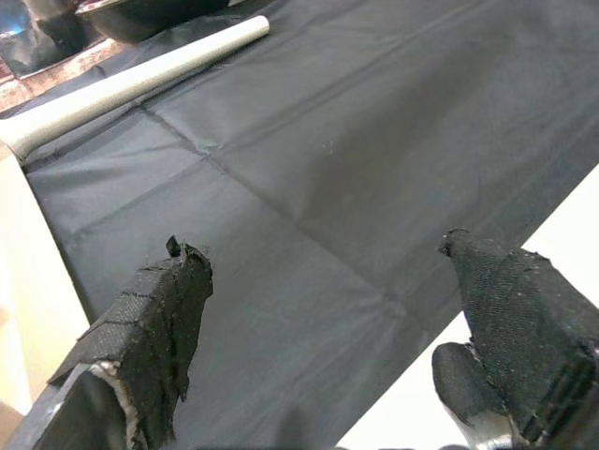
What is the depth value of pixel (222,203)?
281 mm
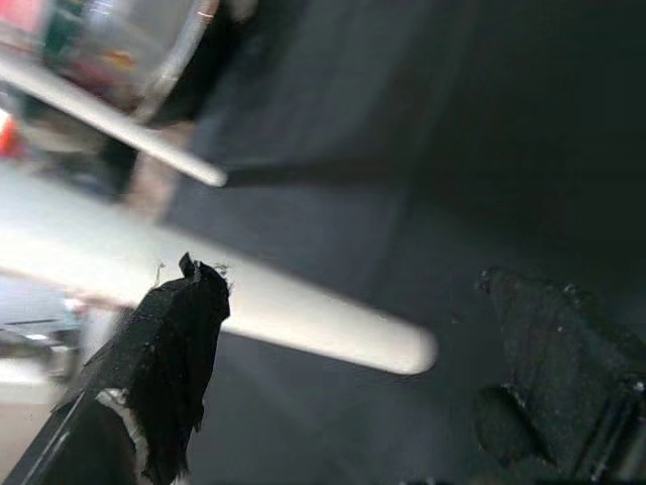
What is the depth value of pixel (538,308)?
80 mm
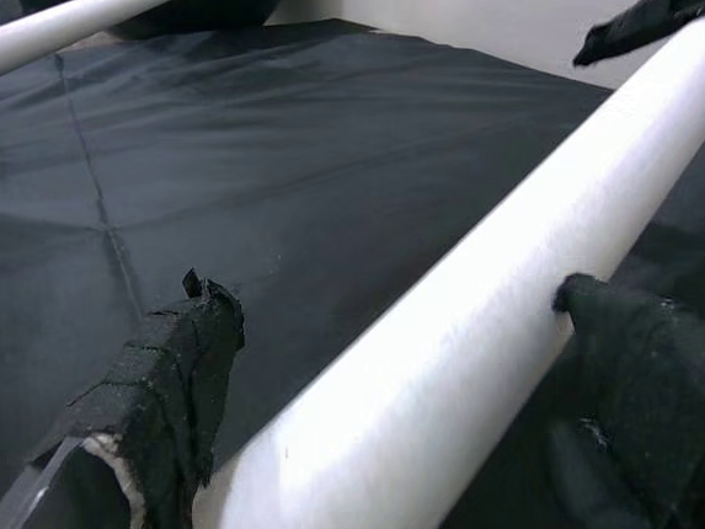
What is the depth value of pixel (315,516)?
82 mm
